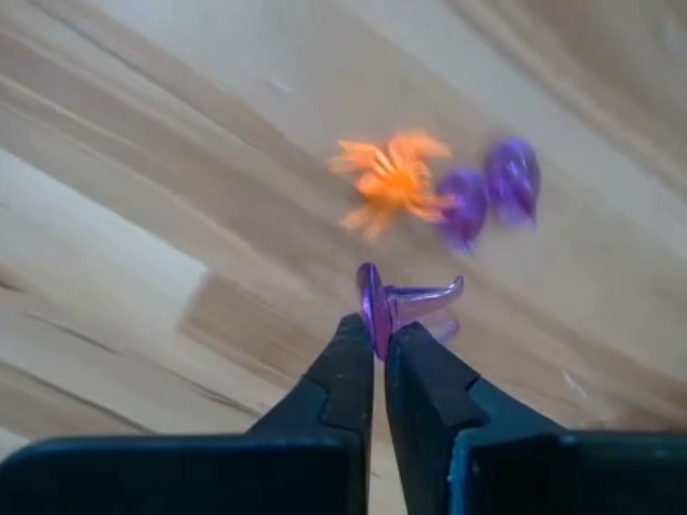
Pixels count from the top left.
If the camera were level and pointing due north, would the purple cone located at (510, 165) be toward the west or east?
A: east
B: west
A
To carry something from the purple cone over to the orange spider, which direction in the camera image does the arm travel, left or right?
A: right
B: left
B
